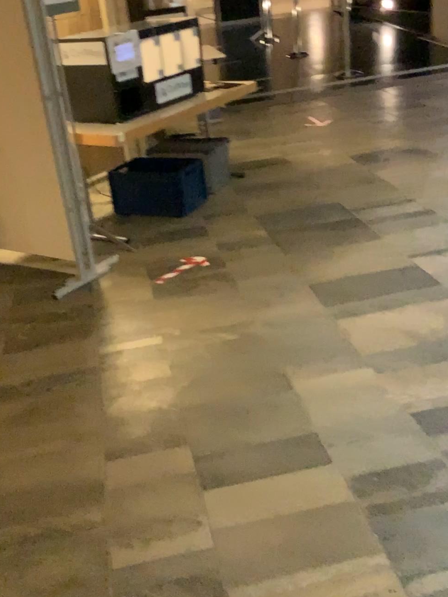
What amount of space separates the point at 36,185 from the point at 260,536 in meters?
2.54

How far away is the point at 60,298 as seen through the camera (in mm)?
3934

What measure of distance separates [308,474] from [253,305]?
131 cm

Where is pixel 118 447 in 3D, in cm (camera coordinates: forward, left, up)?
(268, 38, -53)

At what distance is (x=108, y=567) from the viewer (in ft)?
7.06

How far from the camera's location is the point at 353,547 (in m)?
2.13

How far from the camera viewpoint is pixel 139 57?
4661 millimetres

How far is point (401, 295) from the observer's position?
3.52m

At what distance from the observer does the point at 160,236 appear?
4674 mm

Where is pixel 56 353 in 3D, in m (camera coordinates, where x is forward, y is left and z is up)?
(3.39, 0.77, -0.25)

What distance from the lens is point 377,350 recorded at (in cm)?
309

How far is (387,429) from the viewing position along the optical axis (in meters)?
2.60

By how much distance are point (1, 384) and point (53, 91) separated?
62.0 inches

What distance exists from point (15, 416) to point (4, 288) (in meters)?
1.40

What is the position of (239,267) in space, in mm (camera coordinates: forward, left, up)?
(4077, -87, 172)

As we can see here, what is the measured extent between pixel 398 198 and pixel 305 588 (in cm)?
327

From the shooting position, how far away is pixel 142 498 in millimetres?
2407
